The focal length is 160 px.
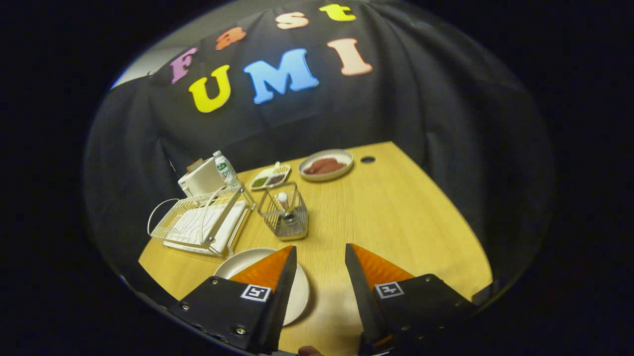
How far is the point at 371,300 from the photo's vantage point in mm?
62

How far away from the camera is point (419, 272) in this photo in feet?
0.584

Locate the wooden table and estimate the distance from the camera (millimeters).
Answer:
(405, 223), 279 millimeters

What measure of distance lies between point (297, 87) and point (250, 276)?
0.812 metres

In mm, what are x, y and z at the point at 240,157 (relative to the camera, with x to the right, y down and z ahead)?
(-450, -169, 812)

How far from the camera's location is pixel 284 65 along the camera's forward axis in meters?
0.560

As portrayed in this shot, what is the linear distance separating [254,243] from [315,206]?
0.601ft

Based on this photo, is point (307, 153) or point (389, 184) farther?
point (307, 153)

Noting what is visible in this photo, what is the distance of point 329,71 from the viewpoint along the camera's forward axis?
23.04 inches

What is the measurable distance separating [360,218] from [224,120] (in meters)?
0.852

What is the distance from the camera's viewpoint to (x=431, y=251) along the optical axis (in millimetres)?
201

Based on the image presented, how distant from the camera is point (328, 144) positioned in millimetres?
784

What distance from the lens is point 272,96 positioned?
65.0cm

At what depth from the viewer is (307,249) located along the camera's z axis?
0.285 meters

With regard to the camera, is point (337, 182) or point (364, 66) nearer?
point (337, 182)

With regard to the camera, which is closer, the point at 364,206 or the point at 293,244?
the point at 293,244

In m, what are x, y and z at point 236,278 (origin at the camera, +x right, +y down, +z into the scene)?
(-0.055, 0.070, 0.077)

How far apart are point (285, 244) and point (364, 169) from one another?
1.184 ft
